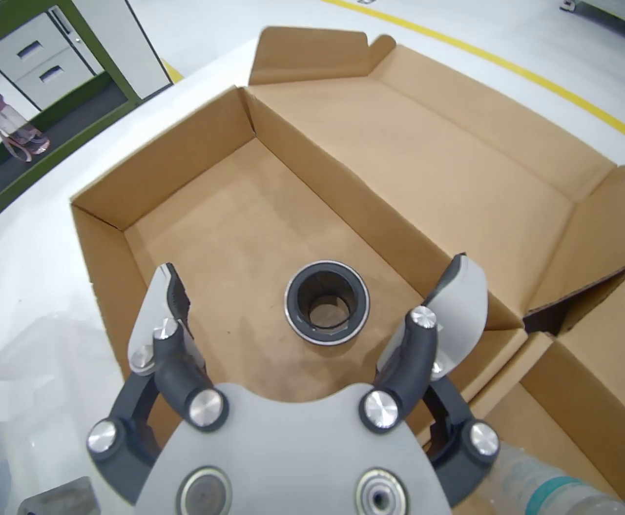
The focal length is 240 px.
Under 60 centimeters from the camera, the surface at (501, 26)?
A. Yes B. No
B

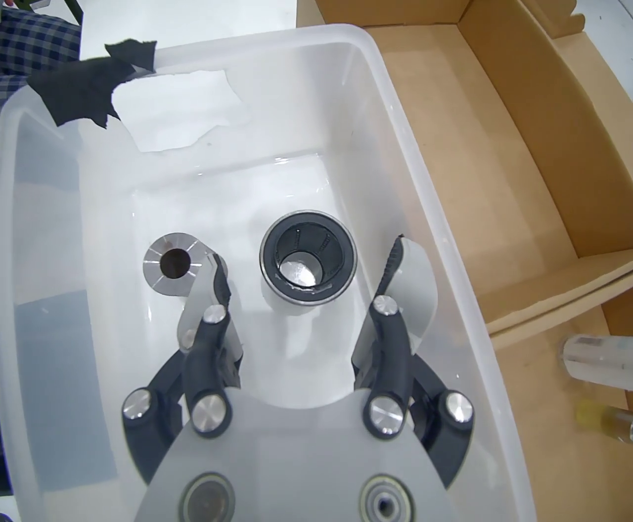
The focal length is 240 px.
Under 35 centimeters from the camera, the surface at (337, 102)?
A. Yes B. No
A

